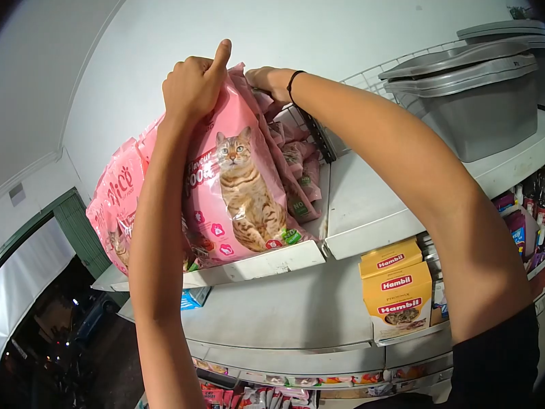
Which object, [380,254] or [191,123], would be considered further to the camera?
[380,254]

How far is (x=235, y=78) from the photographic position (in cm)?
26.4

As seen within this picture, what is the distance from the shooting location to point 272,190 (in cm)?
24.9

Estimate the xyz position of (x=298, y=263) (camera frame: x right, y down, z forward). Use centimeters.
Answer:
(3.4, 7.7, 26.2)

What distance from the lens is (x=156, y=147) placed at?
228mm

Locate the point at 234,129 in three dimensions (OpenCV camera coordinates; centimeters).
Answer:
(-4.5, -9.0, 23.8)

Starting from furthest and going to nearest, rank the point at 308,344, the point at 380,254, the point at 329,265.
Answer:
the point at 329,265 > the point at 308,344 > the point at 380,254

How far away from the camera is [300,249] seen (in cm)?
24.9

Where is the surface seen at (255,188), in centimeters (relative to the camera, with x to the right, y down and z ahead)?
(-2.0, -1.8, 24.3)

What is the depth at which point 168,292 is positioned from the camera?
22.5cm

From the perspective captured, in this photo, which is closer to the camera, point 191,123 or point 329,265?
point 191,123

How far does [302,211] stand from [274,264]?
8.6 cm

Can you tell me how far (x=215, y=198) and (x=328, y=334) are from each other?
41.7 centimetres

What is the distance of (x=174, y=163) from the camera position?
0.23 metres

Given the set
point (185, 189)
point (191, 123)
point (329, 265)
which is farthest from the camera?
point (329, 265)

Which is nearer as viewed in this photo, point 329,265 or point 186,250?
point 186,250

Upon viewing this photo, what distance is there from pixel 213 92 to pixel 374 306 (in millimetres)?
383

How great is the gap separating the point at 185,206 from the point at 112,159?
0.20m

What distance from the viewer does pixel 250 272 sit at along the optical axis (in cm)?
29.1

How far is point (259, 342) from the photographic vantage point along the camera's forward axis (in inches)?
19.59

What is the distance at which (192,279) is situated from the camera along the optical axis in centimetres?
35.2

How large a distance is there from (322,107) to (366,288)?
0.857 ft

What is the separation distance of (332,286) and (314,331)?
0.14 metres
